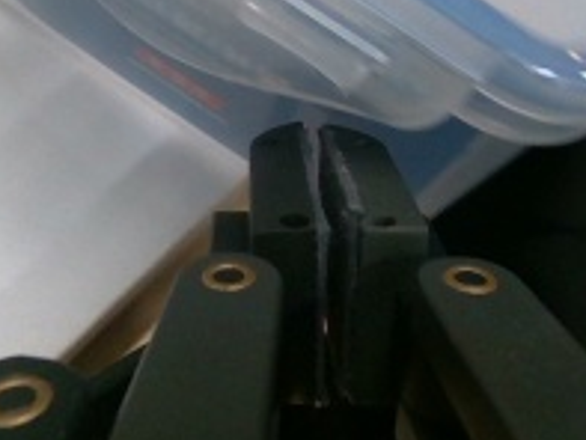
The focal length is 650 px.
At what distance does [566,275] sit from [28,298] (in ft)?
0.41

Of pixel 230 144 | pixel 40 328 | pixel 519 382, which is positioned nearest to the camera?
pixel 519 382

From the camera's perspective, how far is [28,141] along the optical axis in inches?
4.92

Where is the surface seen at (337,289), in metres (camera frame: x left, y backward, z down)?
(-0.006, -0.087, 0.009)

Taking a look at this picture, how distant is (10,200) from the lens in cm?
12.0

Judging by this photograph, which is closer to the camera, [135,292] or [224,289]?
[224,289]

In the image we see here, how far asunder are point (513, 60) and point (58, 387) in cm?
6.9

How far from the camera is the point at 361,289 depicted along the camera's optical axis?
0.08 m

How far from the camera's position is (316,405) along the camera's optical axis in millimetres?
85

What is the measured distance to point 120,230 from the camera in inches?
4.87

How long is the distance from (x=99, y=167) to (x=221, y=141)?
0.086 ft

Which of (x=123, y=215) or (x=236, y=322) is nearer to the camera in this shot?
(x=236, y=322)

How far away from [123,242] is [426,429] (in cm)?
7.0

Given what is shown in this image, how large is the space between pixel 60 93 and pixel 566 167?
0.14 m

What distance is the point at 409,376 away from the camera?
81 mm

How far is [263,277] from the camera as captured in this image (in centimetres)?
7.7

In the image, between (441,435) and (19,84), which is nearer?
(441,435)

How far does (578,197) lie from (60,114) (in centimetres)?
13.4

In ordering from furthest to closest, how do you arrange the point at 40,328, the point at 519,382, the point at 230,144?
the point at 230,144 > the point at 40,328 > the point at 519,382

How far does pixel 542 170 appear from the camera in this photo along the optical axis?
190 mm

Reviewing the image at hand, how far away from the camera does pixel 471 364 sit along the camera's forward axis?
0.06m

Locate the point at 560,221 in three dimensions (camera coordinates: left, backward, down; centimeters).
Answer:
(-7.1, -17.4, 0.0)

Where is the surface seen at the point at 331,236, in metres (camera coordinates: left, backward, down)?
(-0.005, -0.091, 0.002)
